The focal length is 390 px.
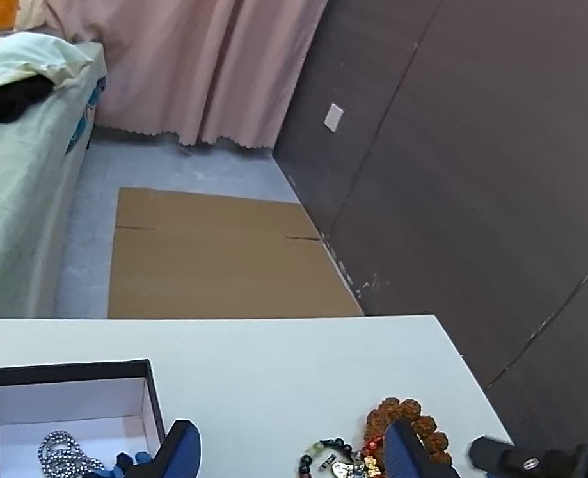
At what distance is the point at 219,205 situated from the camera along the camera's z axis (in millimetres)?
1333

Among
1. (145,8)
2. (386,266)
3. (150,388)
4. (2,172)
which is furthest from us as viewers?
(145,8)

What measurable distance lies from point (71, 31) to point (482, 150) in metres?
1.32

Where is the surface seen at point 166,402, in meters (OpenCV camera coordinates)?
(-0.086, 0.106, 0.236)

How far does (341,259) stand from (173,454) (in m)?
1.17

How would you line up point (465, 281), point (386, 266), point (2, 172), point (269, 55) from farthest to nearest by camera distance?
point (269, 55)
point (386, 266)
point (465, 281)
point (2, 172)

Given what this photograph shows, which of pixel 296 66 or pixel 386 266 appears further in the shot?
pixel 296 66

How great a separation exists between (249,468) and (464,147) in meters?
0.82

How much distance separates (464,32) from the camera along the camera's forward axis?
2.727ft

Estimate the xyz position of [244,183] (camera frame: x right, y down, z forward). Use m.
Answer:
(-0.192, -0.218, 1.525)

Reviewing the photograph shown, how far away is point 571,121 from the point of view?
583 millimetres

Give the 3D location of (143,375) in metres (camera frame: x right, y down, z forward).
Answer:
(-0.083, 0.072, 0.195)

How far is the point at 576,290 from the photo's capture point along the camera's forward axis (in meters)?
0.55

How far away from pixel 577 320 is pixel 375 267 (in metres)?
0.60

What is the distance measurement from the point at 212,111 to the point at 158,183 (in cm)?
40.4

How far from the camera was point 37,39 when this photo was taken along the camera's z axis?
57.1 cm

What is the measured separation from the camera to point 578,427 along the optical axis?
484 mm

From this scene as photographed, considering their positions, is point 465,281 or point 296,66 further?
point 296,66

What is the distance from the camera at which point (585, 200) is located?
1.811 feet

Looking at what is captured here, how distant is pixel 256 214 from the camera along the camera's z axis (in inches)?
53.64

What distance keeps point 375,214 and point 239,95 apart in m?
0.81

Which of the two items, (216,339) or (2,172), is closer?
(216,339)

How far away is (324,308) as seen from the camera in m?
1.05
